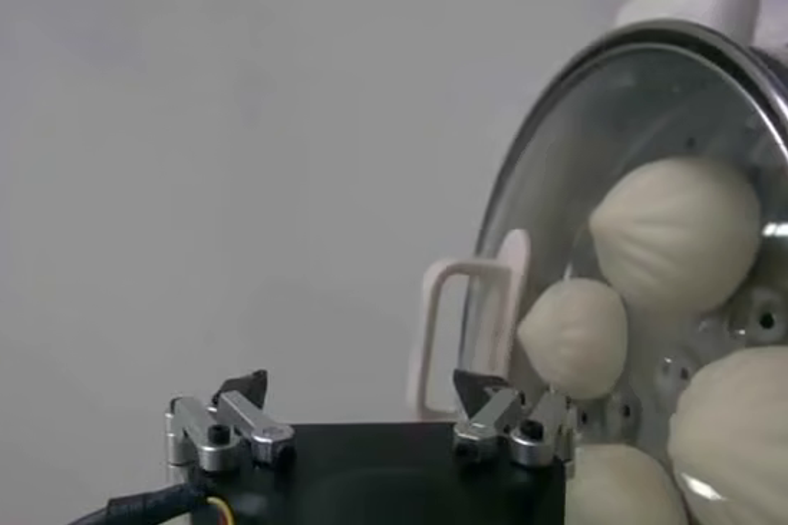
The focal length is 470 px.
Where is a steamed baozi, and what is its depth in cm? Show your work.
Pixel: (676, 233)
Edges: (631, 171), (728, 298)
Apparent size = √((728 − 631)² + (298 − 171)²) = 160 px
Actual size ≈ 7.1 cm
Distance = focal length × actual size / apparent size = 470 × 7.1 / 160 = 20.9 cm
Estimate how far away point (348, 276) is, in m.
0.570
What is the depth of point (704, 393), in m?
0.166
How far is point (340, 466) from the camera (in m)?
0.149
